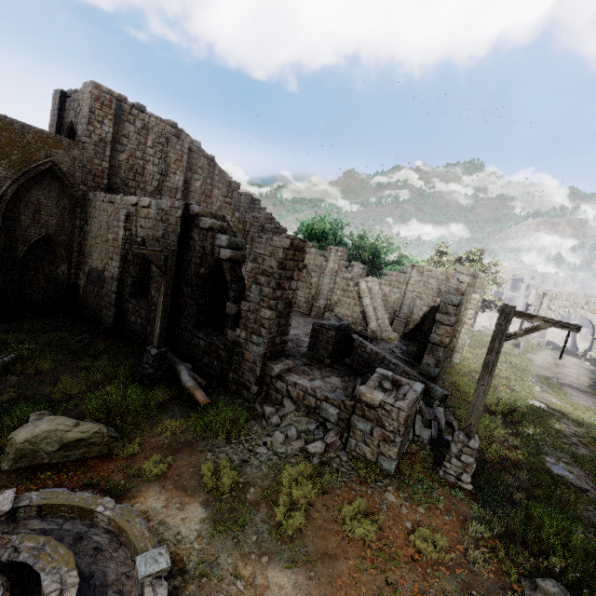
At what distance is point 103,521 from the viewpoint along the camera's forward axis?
16.0 feet

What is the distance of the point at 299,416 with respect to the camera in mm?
8906

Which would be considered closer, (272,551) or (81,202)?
(272,551)

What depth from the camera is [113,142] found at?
1827 centimetres

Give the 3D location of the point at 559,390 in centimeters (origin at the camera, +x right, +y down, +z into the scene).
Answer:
(1476, 524, 1684)

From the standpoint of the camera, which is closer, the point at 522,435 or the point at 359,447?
the point at 359,447

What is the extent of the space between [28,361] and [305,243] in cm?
1064

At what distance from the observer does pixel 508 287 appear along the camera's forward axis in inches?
2638

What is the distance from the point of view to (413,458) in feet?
27.5

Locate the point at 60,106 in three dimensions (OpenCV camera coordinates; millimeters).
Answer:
(-15248, -12312, 19172)

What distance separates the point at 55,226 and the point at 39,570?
18.5 meters

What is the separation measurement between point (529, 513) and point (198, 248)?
12.8 metres

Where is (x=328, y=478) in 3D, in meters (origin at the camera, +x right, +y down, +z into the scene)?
(0.68, 4.05, 6.70)

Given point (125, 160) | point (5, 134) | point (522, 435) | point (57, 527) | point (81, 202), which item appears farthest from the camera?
point (125, 160)

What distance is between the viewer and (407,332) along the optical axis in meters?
26.2

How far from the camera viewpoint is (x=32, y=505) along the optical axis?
478cm

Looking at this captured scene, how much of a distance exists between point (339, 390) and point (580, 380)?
1978 centimetres

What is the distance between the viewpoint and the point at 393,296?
26.8 meters

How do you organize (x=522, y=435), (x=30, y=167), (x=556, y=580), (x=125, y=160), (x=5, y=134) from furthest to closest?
(x=125, y=160), (x=30, y=167), (x=5, y=134), (x=522, y=435), (x=556, y=580)

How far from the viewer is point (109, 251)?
15539 mm

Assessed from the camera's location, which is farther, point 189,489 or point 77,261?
point 77,261

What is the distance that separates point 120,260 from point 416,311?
72.9 feet

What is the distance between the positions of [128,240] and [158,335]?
725 centimetres
